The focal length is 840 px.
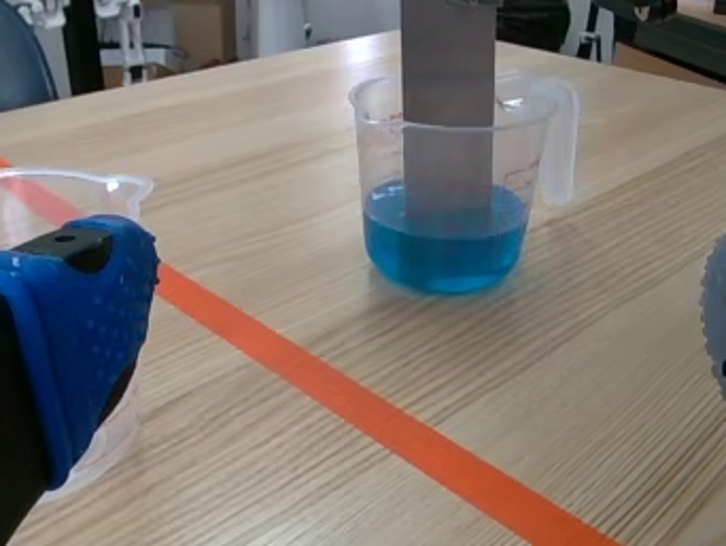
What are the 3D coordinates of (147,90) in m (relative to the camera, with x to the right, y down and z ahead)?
(-0.179, -0.152, 0.691)

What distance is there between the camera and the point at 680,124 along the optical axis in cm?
64.0

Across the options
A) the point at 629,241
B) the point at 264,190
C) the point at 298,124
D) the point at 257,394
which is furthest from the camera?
the point at 298,124

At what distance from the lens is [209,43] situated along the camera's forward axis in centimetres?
261.2

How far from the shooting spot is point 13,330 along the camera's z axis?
0.092 metres

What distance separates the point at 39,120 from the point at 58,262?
1.864 feet

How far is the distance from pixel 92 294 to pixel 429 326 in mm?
276

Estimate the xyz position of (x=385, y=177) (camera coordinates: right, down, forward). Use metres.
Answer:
(0.010, -0.042, 0.371)

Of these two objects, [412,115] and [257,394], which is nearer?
[257,394]

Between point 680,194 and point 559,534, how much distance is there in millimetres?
313

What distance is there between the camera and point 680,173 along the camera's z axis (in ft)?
1.797

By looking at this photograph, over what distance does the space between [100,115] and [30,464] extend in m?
0.574

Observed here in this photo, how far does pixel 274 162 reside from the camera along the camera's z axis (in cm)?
54.9

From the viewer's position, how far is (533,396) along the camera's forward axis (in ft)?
1.077

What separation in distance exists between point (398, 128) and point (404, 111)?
18 millimetres

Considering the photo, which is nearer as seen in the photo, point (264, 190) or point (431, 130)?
point (431, 130)

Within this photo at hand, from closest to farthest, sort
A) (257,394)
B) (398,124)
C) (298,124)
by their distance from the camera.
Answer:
(257,394)
(398,124)
(298,124)

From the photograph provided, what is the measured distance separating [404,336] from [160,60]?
2.289m

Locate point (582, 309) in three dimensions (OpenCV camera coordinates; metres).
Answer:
(0.102, 0.017, 0.389)

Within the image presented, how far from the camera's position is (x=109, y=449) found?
282mm

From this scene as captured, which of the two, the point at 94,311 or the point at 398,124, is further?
the point at 398,124

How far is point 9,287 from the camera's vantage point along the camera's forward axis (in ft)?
0.299

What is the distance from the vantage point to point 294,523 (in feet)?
0.866
